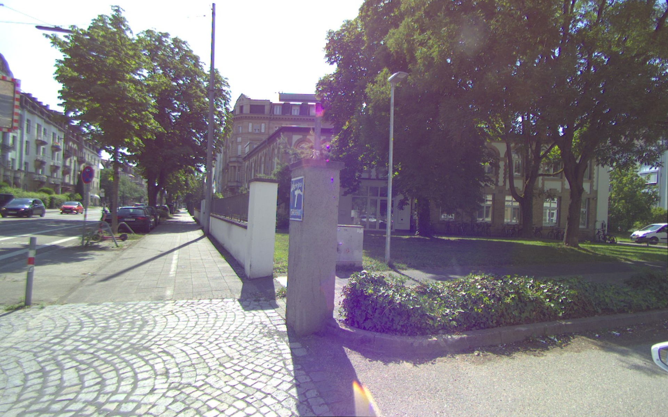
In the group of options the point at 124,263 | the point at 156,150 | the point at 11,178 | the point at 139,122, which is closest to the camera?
the point at 124,263

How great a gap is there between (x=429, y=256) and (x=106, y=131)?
13267mm

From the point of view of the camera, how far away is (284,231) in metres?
4.27

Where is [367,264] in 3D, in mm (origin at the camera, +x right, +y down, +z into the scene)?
(754, 1245, 8313)

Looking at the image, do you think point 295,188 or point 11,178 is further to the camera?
point 11,178

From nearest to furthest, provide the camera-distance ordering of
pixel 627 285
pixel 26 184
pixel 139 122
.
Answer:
pixel 627 285 < pixel 139 122 < pixel 26 184

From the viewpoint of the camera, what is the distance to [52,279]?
6441 millimetres

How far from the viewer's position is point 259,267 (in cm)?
674

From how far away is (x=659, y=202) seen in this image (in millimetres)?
46073

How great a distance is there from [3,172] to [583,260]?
214 feet

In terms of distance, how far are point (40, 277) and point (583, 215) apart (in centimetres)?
3220

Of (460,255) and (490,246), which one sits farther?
(490,246)

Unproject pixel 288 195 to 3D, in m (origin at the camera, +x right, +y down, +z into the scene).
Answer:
(-0.60, -0.19, 4.25)

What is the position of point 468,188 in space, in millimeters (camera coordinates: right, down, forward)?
(5805, -936, 15027)

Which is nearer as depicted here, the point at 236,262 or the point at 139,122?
the point at 236,262

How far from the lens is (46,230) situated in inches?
651

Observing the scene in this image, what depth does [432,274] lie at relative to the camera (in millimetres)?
7716

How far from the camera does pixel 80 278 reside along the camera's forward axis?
648 cm

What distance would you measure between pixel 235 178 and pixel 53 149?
145 ft

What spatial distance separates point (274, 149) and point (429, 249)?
22.0 metres

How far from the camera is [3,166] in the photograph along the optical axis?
48.8 meters

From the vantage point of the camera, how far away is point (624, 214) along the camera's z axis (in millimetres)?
37500

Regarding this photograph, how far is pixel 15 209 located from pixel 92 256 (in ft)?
84.2
